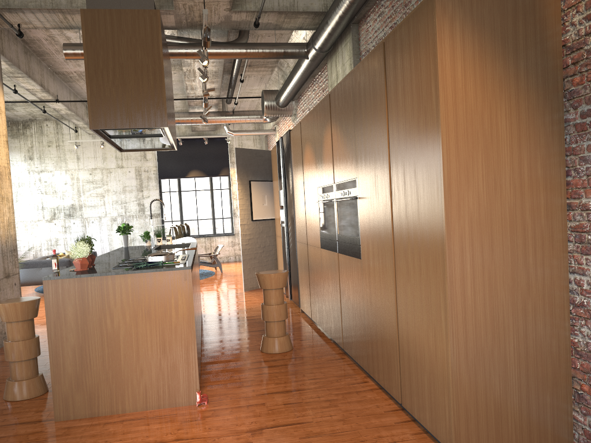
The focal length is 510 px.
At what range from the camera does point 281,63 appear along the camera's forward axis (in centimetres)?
1213

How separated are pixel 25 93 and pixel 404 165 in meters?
13.3

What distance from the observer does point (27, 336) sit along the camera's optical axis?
16.7 feet

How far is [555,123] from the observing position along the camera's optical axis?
3.31 metres

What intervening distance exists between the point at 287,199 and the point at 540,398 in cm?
618

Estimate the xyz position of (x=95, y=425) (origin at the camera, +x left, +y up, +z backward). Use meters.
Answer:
(1.68, -1.58, -4.28)

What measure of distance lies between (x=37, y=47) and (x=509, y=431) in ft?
35.5

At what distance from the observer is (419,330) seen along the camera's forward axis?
3702 mm

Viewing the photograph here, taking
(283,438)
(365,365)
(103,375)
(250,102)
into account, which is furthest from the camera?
(250,102)

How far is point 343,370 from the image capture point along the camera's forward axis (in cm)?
536

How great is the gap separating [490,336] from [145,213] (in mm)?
15947

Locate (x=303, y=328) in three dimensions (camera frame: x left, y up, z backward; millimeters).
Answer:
(-121, -1305, -7372)

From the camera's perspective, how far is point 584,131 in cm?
322

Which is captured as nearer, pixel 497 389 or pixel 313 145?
pixel 497 389

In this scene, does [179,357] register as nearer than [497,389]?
No

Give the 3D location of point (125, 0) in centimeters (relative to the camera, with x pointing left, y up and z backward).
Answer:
(149, 207, -447)

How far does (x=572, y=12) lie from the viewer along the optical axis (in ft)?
10.7

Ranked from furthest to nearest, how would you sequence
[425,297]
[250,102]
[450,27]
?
[250,102] > [425,297] > [450,27]

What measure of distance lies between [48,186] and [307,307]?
12.9m

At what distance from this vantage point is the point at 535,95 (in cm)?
328

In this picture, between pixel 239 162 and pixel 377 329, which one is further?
pixel 239 162

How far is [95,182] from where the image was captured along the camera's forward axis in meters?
17.5

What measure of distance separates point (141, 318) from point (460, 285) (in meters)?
2.75
